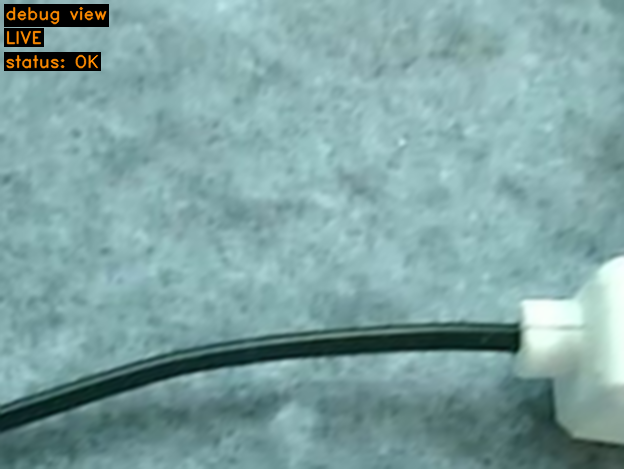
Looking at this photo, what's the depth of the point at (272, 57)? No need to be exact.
The point at (272, 57) sits 17 centimeters from the camera.
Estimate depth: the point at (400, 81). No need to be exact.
Relative to the camera, the point at (400, 81) sits at a depth of 17 centimeters.
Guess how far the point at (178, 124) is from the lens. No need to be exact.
From the viewpoint of this photo, the point at (178, 124) is 16 centimeters away.
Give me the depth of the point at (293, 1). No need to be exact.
The distance between the camera and the point at (293, 1) comes out to 17 centimeters.
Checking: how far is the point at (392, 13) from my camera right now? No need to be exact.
The point at (392, 13) is at a depth of 17 centimeters.
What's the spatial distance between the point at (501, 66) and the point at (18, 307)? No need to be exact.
The point at (501, 66) and the point at (18, 307) are 8 centimeters apart.
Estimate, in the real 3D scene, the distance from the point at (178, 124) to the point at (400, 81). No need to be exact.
The straight-line distance between the point at (178, 124) and the point at (400, 81) is 3 centimeters.
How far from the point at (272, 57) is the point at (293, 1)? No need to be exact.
The point at (293, 1) and the point at (272, 57) are 1 centimeter apart.
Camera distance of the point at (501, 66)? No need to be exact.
The point at (501, 66) has a depth from the camera of 17 centimeters.
